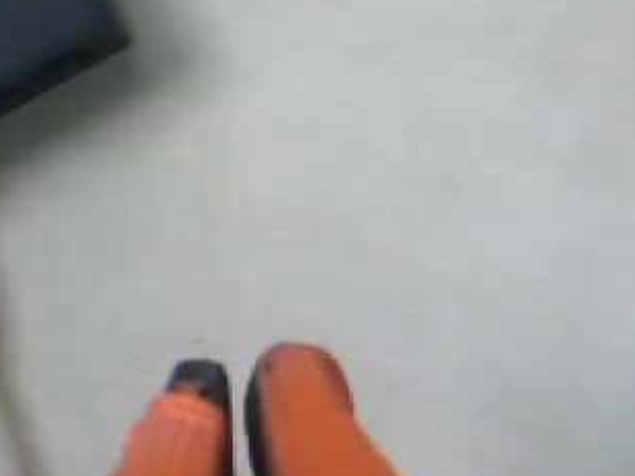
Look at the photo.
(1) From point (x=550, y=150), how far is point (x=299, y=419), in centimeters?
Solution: 11.7 centimeters
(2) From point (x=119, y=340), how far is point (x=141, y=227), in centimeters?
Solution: 2.3 centimeters
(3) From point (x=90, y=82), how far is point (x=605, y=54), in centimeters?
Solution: 10.1 centimeters
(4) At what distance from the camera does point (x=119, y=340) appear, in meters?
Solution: 0.201 meters
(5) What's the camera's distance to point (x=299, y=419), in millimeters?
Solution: 100 millimeters
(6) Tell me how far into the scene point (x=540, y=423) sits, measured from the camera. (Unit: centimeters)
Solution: 20.5 centimeters
